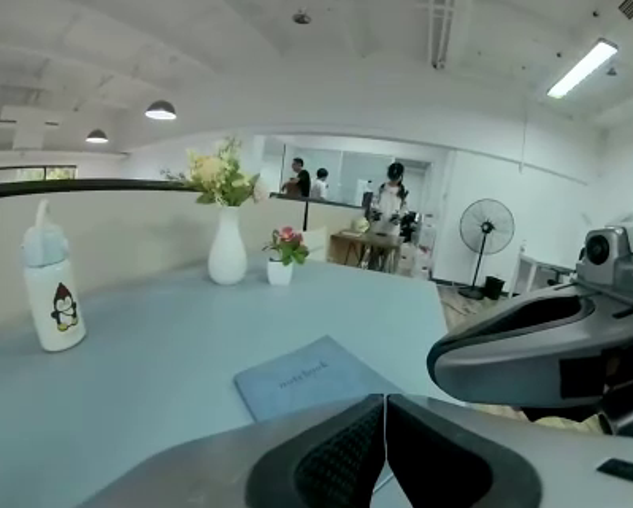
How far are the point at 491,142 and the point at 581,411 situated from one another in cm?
402.1

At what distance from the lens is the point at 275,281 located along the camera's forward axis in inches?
26.06

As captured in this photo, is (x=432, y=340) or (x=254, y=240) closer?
(x=432, y=340)

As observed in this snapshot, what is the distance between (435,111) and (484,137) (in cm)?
83.1

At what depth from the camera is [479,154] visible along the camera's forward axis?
113.75 inches

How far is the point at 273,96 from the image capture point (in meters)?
3.878

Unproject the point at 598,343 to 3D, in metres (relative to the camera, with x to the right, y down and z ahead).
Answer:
(0.101, 0.032, 0.045)

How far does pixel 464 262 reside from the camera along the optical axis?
3159mm

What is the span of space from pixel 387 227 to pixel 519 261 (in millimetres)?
2139

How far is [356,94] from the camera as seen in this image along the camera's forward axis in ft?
11.230

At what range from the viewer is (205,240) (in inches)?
33.52

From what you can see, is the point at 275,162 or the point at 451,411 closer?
the point at 451,411

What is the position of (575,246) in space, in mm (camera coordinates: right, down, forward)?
(3922, -227, 2359)

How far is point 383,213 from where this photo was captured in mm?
2984

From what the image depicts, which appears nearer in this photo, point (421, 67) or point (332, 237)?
point (332, 237)

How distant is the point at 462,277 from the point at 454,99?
2765 mm

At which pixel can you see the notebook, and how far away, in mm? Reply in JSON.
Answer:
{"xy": [311, 378], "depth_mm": 285}

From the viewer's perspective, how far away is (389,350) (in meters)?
0.375
